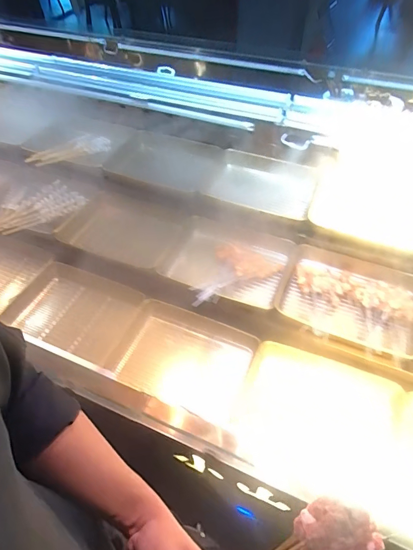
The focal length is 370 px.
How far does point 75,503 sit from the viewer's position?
430 millimetres

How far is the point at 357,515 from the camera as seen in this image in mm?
359

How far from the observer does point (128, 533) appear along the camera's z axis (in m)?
0.435

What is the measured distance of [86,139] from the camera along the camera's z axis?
1.474 m

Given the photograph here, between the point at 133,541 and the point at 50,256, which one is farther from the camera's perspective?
the point at 50,256

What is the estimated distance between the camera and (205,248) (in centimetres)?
112.6

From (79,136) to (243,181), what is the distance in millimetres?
702

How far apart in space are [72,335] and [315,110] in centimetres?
108.5

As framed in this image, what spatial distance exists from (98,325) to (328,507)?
2.721 feet

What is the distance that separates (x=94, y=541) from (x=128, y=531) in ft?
0.125

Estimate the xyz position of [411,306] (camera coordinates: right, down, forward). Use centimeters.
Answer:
(56.1, 8.7, 101.2)

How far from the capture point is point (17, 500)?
237 millimetres

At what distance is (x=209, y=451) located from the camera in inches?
27.85

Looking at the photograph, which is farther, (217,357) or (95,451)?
(217,357)

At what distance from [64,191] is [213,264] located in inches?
27.05

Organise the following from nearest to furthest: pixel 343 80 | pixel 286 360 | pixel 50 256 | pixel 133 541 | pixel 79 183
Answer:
pixel 133 541
pixel 286 360
pixel 50 256
pixel 79 183
pixel 343 80

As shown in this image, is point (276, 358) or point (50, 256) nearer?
point (276, 358)

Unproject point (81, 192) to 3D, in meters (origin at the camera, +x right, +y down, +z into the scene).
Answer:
(-0.468, -0.310, 1.384)

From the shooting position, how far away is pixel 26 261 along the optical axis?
1.235 m

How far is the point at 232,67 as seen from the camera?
2413mm

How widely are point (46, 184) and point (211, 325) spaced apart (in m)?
0.858

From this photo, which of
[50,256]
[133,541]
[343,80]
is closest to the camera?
[133,541]

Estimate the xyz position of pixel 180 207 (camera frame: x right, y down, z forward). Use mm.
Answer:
(-84, -216, 1179)
